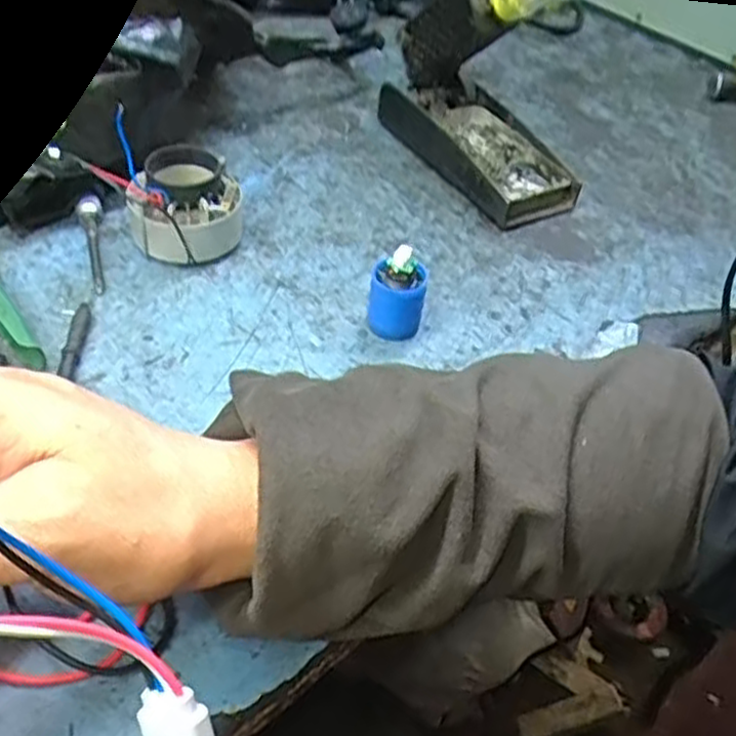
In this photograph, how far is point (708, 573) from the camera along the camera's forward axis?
331 millimetres

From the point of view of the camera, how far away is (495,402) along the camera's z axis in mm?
321

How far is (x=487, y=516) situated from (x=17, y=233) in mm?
353

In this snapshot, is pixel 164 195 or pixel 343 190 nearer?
pixel 164 195

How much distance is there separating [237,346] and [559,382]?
186mm

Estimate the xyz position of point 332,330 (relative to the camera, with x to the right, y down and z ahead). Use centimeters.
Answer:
(-2.0, -2.1, 44.9)

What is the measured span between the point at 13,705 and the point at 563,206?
1.468 ft

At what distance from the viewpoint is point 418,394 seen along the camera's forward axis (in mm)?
305

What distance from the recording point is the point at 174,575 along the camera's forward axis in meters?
0.246

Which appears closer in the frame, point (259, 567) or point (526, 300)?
point (259, 567)

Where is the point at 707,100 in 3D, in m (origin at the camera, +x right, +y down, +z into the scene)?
(0.328, -0.258, 0.757)

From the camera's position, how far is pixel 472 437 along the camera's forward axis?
294 mm

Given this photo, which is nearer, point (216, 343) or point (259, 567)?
point (259, 567)

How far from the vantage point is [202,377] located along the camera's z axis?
1.369 ft

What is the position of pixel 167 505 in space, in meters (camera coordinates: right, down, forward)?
(-0.063, 0.043, 0.245)

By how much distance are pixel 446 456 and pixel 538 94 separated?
515 millimetres

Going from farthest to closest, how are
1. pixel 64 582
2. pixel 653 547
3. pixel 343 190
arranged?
pixel 343 190 → pixel 653 547 → pixel 64 582

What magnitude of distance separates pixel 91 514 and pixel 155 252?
27.0cm

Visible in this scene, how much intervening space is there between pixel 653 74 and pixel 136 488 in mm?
759

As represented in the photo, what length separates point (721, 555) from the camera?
31.6cm

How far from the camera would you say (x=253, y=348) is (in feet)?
1.428

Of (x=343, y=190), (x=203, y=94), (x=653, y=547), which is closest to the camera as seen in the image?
(x=653, y=547)

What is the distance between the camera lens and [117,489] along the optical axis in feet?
0.772
